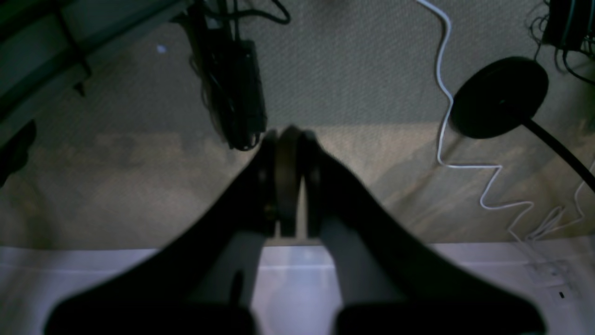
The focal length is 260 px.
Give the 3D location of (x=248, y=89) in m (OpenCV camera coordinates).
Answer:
(-0.110, -0.172, 0.559)

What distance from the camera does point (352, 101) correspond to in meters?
0.63

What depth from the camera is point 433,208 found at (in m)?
0.93

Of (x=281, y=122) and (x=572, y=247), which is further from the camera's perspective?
(x=572, y=247)

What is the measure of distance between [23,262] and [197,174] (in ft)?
3.24

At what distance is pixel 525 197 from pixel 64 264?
72.89 inches

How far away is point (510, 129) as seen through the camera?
2.263ft

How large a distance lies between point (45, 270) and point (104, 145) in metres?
0.81

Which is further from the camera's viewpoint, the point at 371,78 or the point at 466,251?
the point at 466,251

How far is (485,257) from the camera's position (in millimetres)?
1094

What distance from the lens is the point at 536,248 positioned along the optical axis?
111.5 cm

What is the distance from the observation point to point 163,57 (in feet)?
1.78

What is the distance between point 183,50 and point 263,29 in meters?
0.18

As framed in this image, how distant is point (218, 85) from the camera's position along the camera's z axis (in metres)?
0.55

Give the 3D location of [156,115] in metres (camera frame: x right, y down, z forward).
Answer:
(-0.354, -0.131, 0.633)

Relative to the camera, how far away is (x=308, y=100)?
0.62 m

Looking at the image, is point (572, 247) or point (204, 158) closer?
point (204, 158)
